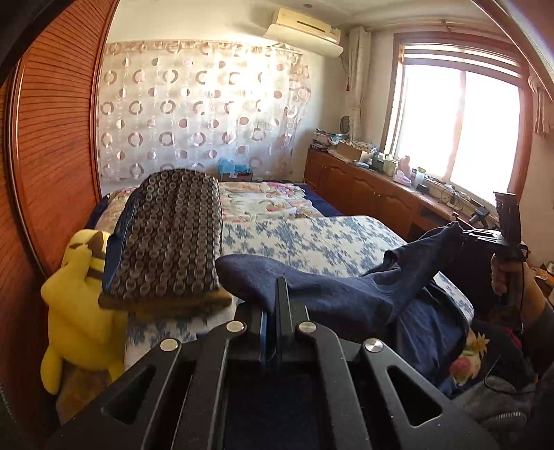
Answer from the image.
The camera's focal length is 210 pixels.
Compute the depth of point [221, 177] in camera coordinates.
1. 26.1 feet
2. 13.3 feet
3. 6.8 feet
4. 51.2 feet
3

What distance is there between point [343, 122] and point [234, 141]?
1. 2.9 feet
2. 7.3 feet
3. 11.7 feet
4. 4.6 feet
4

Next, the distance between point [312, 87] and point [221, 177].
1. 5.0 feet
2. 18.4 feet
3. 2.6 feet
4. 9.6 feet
1

